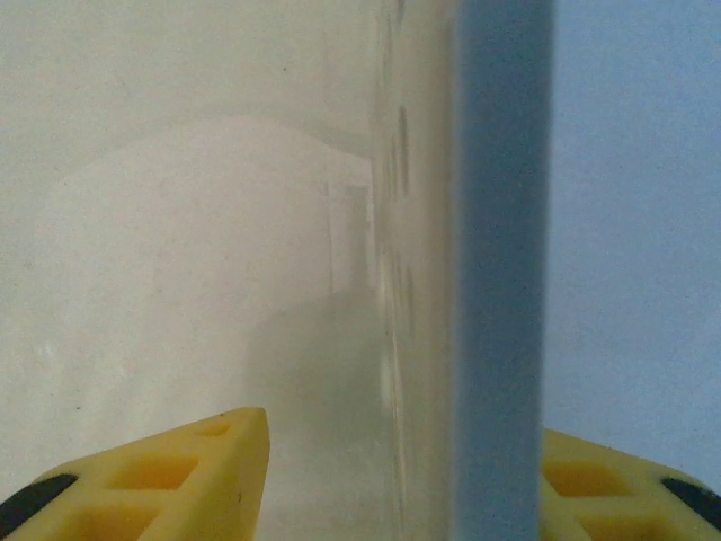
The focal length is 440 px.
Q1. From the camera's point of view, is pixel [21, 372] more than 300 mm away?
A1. no

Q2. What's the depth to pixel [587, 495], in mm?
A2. about 71 mm

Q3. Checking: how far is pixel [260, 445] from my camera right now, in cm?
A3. about 9.0 cm

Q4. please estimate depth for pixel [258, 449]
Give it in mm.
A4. about 88 mm

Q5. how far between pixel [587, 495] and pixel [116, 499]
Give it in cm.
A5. about 7.1 cm

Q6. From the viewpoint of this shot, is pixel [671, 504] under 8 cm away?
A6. yes

